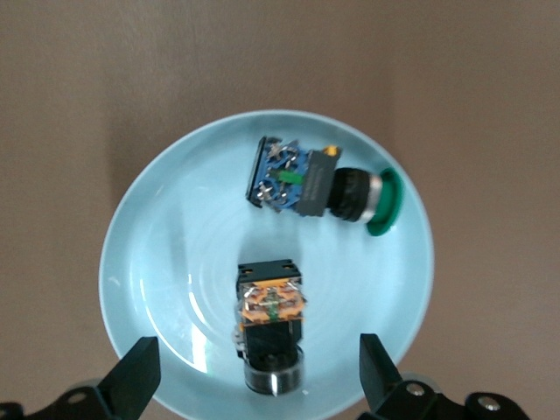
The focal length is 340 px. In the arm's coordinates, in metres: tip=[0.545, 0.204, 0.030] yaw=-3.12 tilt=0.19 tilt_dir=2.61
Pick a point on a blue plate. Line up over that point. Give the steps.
Blue plate: at (184, 227)
Spot straight below the gripper: (258, 324)
Offset right in the image ≈ -0.038 m
Offset up in the image ≈ 0.051 m
Image right, in the arm's axes = (cos(yaw), sin(yaw)) = (cos(-3.12), sin(-3.12)) = (-1.000, -0.022)
Image up, in the arm's axes = (-sin(yaw), cos(yaw)) = (0.022, -1.000)
Move = offset right · image right + offset up · image up = -0.038 · (-1.000, -0.022) + 0.051 · (0.022, -1.000) = (0.039, -0.050) m
Target = tip + move = (0.545, 0.204) + (0.039, -0.050) = (0.584, 0.154) m
Length of the move = √(0.039² + (-0.050)²) = 0.063 m
Lined up before moving (within 0.02 m)? 0.063 ≥ 0.02, so no
